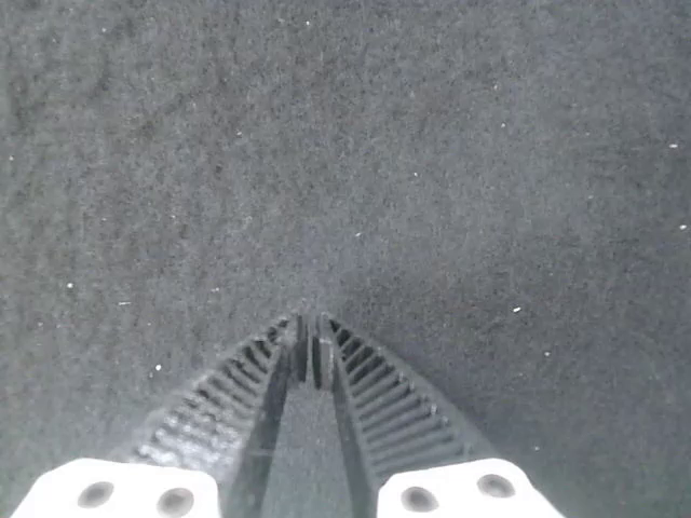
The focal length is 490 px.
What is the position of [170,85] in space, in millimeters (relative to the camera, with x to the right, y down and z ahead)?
(-51, -51, 148)

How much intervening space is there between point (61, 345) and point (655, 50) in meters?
0.190

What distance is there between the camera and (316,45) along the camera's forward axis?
144 millimetres

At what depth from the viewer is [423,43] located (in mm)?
140

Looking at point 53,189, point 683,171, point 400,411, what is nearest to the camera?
point 400,411

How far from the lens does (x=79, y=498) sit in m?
0.072

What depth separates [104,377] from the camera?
0.480 ft

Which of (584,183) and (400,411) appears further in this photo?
(584,183)

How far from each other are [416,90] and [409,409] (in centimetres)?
8.9

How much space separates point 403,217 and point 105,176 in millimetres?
91

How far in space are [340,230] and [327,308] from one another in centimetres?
2.3

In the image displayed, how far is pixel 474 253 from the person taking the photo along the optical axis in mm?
137

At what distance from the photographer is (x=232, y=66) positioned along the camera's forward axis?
0.146 m

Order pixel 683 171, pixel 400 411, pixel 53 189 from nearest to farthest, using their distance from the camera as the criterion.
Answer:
1. pixel 400 411
2. pixel 683 171
3. pixel 53 189

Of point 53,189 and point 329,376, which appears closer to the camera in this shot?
point 329,376

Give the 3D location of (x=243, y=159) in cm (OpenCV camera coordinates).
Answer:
(-2.8, -2.8, 14.5)

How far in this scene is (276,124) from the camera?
144 millimetres

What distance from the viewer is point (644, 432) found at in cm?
12.8

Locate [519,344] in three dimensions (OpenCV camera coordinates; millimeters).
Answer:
(49, 25, 133)

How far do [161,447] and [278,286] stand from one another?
62mm

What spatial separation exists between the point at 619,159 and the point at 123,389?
155mm

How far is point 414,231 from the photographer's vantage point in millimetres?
139
